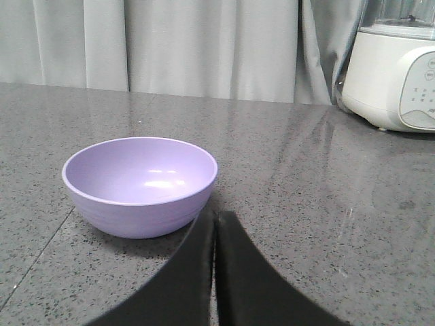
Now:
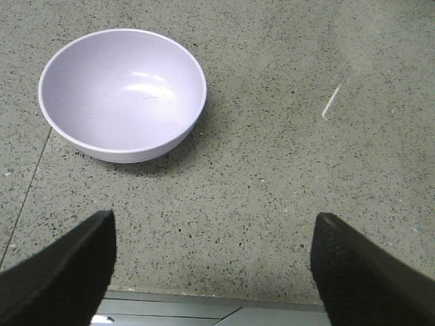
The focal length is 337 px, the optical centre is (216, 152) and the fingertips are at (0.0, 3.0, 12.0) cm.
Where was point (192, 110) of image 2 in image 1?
[204, 180]
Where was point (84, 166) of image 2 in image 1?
[92, 251]
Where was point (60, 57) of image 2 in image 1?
[87, 152]
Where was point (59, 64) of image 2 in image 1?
[85, 157]
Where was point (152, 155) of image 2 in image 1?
[167, 222]
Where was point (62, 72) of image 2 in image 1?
[86, 163]
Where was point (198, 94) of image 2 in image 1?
[209, 170]
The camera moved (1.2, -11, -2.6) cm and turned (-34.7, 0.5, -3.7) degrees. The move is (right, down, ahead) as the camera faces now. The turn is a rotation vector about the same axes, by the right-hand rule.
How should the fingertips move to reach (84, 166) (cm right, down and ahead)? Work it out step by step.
In image 1: (92, 251)
Lens distortion: small
Without the rotation = (92, 251) rotated by (34.7, -0.5, 3.7) degrees = (87, 32)
Parallax in y = 32 - 166 = -134 px
Pixels from centre = 32 - 152 = -120 px
Depth = (focal length × move down - pixels from centre × move ahead) / parallax = (337 × (-11) - (-120) × (-2.6)) / (-134) = (-3707 - 312) / (-134) = -4019 / (-134) = 30.0 cm
Right of the camera = (x - centre x) × depth / focal length = (84 - 216) × 30.0 / 337 = -11.8 cm
Down from the camera = (y - centre y) × depth / focal length = (166 - 152) × 30.0 / 337 = 1.2 cm
From the fingertips = (right, down, depth) - fingertips = (-11.8, 1.2, 30.0) - (0.0, 3.0, 12.0) = (-11.8, -1.8, 18.0) cm
If I closed now, would that point be between the fingertips? no
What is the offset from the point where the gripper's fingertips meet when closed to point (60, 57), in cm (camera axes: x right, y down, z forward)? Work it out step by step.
In image 1: (87, 152)
Lens distortion: small
Without the rotation = (87, 152) rotated by (34.7, -0.5, 3.7) degrees = (62, -94)
Parallax in y = -94 - 57 = -151 px
Pixels from centre = -94 - 152 = -246 px
Depth = (focal length × move down - pixels from centre × move ahead) / parallax = (337 × (-11) - (-246) × (-2.6)) / (-151) = (-3707 - 639.6) / (-151) = -4346.6 / (-151) = 28.8 cm
Right of the camera = (x - centre x) × depth / focal length = (60 - 216) × 28.8 / 337 = -13.3 cm
Down from the camera = (y - centre y) × depth / focal length = (57 - 152) × 28.8 / 337 = -8.1 cm
From the fingertips = (right, down, depth) - fingertips = (-13.3, -8.1, 28.8) - (0.0, 3.0, 12.0) = (-13.3, -11.1, 16.8) cm
If I closed now, would that point be between the fingertips? no
